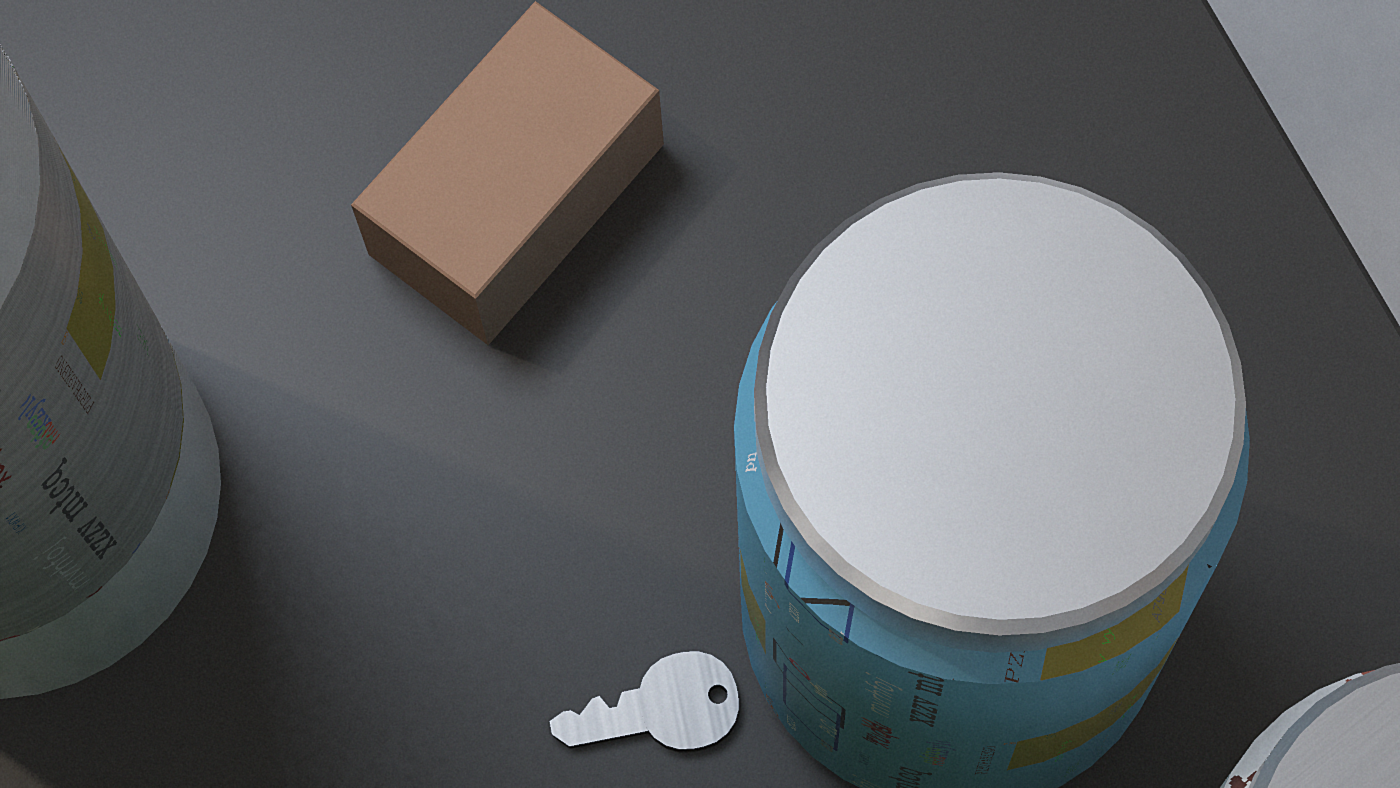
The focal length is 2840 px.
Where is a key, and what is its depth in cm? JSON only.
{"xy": [661, 708], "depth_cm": 57.0}
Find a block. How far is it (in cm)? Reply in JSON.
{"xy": [510, 172], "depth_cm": 58.3}
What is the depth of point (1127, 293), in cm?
46.0
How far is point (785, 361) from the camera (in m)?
0.457
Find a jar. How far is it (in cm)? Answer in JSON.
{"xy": [981, 481], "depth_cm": 45.0}
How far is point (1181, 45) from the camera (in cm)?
62.0
